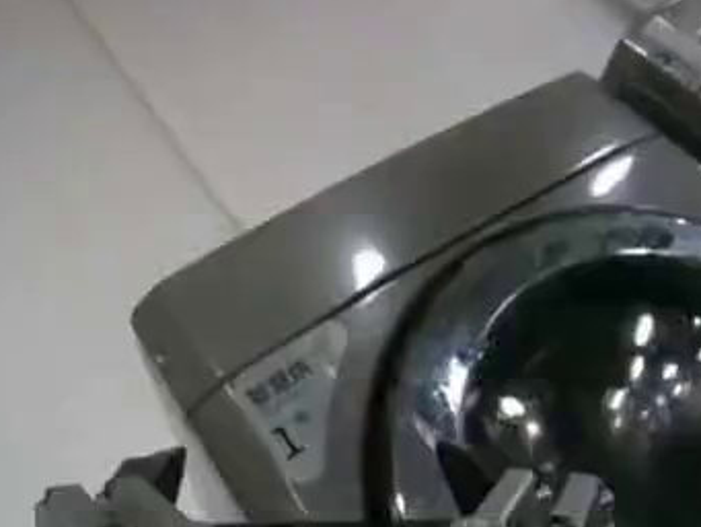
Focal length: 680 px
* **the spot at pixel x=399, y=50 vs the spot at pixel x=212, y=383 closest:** The spot at pixel x=212, y=383.
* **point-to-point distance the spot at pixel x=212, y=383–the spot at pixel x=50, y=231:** 1.3 m.
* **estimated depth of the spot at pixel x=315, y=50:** 2.3 m.
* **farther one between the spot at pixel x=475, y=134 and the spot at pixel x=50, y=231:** The spot at pixel x=50, y=231.
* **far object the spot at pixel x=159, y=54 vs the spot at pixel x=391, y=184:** The spot at pixel x=159, y=54.
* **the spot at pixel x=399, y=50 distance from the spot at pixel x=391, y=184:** 1.6 m.
